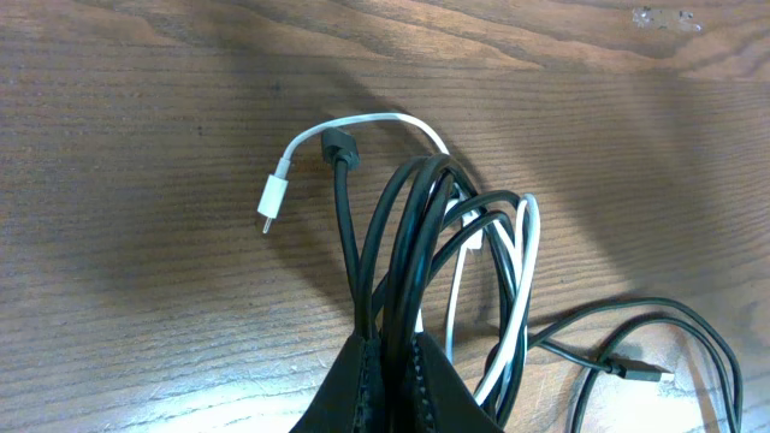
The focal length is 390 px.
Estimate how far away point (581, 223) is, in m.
0.240
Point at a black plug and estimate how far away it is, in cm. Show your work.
Location: (338, 142)
Opposite edges: (323, 149), (356, 149)
Size in pixels = 356 − 323 = 33 px
Physical size ≈ 1.5 cm
Distance = focal length × physical size / size in pixels = 390 × 1.5 / 33 = 17.7 cm
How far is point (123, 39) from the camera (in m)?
0.154
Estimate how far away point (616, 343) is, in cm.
23.7
